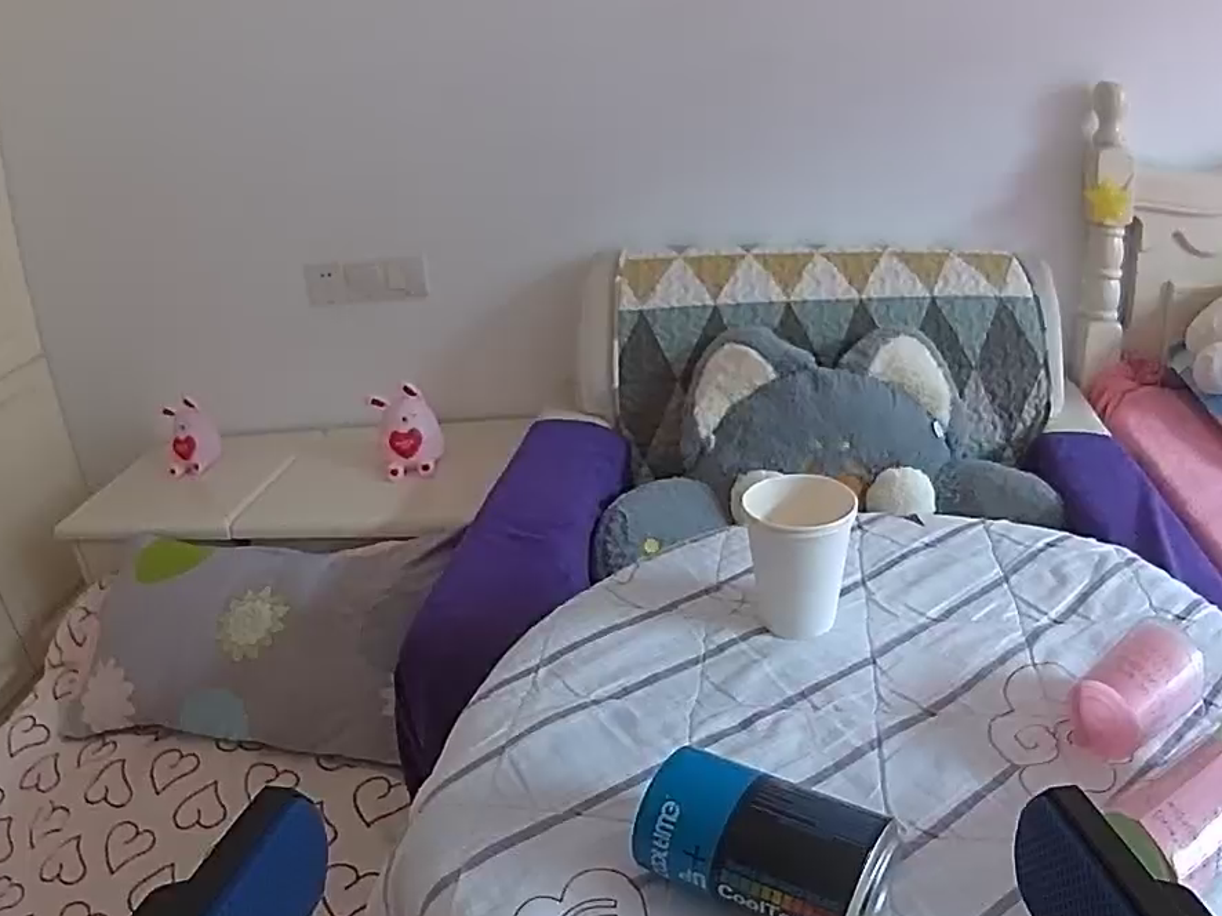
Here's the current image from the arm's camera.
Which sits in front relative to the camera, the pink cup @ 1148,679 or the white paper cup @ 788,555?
pink cup
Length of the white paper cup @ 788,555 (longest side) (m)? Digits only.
0.11
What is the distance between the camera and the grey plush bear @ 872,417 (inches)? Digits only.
44
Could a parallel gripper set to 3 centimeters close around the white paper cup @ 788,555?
nope
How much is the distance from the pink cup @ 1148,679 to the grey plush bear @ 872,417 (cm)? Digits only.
75
